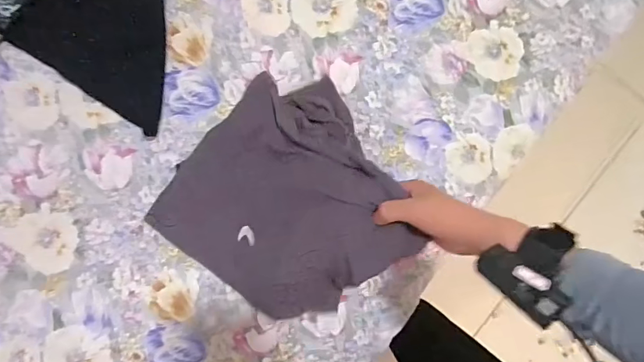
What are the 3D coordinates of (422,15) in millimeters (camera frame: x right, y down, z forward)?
(152, -254, 678)

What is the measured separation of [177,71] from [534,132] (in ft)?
1.855

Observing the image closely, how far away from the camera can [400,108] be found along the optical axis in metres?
0.680

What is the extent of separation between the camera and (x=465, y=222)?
17.08 inches

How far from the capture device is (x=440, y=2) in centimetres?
68.3

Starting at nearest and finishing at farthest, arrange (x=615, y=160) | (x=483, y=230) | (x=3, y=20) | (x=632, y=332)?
(x=632, y=332)
(x=483, y=230)
(x=3, y=20)
(x=615, y=160)

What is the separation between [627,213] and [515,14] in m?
0.928

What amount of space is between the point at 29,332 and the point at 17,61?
1.257 feet

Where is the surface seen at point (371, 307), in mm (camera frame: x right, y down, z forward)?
(74, 193, 687)

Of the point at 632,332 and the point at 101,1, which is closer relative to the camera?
the point at 632,332

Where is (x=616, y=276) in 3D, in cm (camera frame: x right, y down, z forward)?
(22.9, 7.4, 36.1)

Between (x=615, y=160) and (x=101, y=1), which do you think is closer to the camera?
(x=101, y=1)

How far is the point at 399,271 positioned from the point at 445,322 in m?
0.373

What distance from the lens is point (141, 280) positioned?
2.074ft

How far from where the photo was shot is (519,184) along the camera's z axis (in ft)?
4.374

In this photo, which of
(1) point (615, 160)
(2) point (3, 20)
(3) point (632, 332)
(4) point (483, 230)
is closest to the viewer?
(3) point (632, 332)

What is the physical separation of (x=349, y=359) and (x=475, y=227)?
35.5 centimetres

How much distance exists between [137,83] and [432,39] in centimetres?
45.2

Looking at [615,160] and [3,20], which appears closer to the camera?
[3,20]

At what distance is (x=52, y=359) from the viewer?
0.613m

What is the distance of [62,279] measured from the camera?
0.615 meters

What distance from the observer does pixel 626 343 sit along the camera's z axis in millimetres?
344

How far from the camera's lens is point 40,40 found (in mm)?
602
